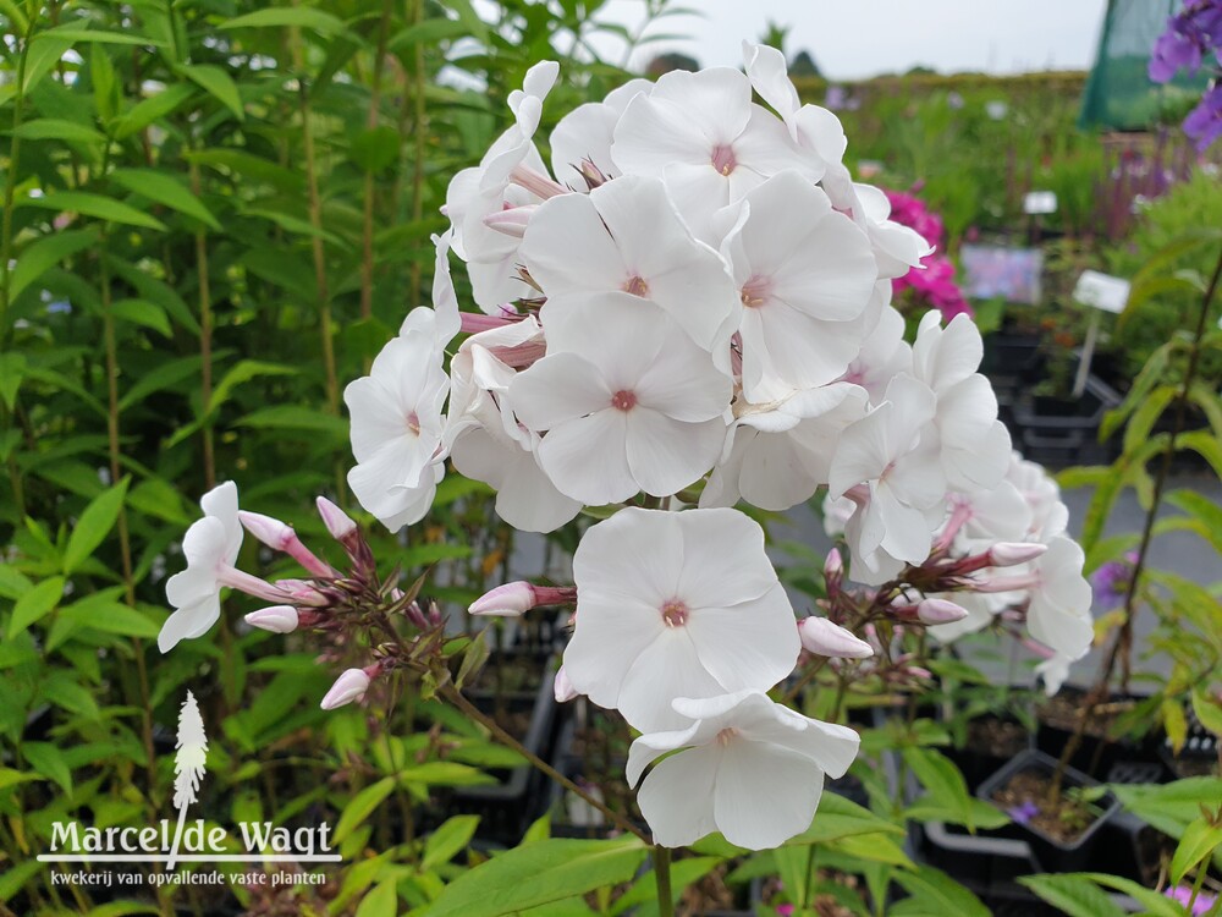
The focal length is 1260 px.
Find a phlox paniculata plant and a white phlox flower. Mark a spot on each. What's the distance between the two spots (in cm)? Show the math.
Phlox paniculata plant: at (683, 421), depth ≈ 18.7 cm
White phlox flower: at (502, 193), depth ≈ 19.8 cm
Gap in the image plane ≈ 4.5 cm
Depth gap = 19.8 − 18.7 = 1.1 cm
Straight-line distance = √(gap in the image plane² + depth gap²) = √(4.5² + 1.1²) = 4.6 cm
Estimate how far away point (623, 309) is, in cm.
18.2
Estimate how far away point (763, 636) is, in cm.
18.5
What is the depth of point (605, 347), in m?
0.183
